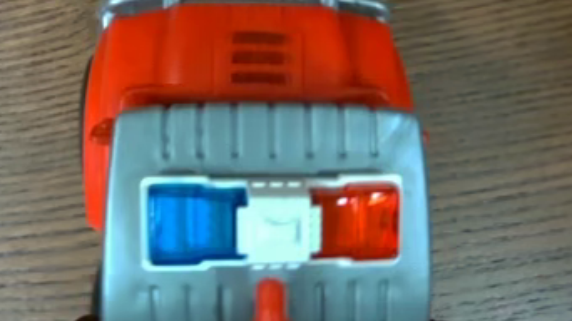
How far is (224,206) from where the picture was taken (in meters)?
0.071

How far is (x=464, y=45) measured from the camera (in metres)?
0.135

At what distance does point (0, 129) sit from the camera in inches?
4.82

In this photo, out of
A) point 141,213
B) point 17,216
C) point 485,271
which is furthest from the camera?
point 485,271

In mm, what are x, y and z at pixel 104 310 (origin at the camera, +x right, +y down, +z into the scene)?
(-23, 19, 69)

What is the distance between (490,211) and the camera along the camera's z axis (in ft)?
0.472

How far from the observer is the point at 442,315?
0.481 feet

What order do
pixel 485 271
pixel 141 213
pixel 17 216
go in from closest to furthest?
pixel 141 213 → pixel 17 216 → pixel 485 271

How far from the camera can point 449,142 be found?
0.139m

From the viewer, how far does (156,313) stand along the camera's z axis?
2.73 inches

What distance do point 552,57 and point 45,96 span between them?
0.125 metres

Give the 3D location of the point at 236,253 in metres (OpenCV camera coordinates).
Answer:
(-0.006, 0.012, 0.070)

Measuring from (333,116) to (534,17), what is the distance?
0.089 metres

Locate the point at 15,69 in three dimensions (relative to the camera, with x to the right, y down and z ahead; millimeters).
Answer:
(-62, -21, 121)

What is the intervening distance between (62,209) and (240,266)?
0.244ft

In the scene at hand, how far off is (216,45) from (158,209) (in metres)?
0.025

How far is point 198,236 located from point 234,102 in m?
0.018

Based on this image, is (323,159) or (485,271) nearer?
(323,159)

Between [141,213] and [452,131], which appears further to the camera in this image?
[452,131]

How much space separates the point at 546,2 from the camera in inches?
5.38

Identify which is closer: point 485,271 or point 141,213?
point 141,213

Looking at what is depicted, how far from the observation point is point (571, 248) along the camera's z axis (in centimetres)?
14.9

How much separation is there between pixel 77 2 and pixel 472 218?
0.111m
